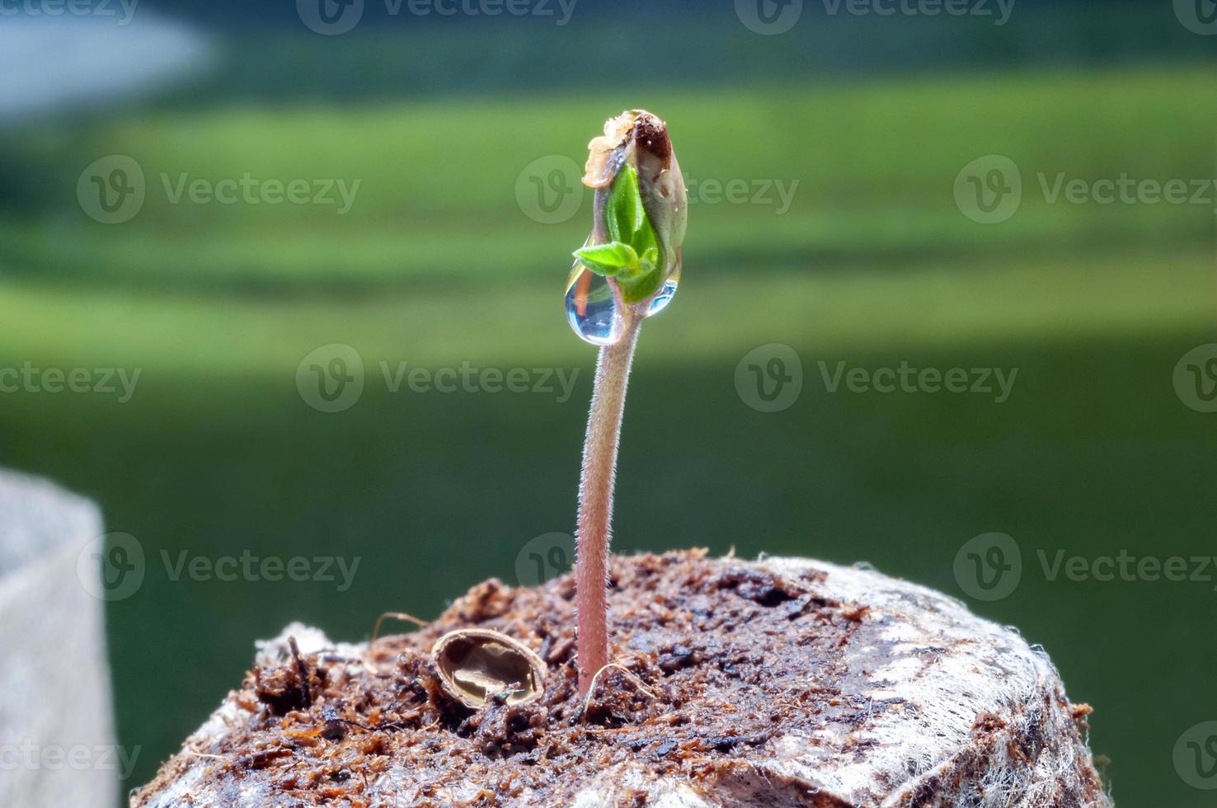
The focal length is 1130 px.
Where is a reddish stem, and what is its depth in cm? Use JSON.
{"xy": [600, 503], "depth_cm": 4.8}
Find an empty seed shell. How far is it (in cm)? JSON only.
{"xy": [487, 669], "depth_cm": 5.2}
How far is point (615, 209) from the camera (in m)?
0.043
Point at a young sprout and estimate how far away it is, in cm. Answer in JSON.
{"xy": [615, 324], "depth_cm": 4.6}
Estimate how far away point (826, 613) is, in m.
0.054
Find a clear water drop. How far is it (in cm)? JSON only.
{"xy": [592, 308], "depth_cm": 4.7}
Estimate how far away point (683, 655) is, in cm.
5.1
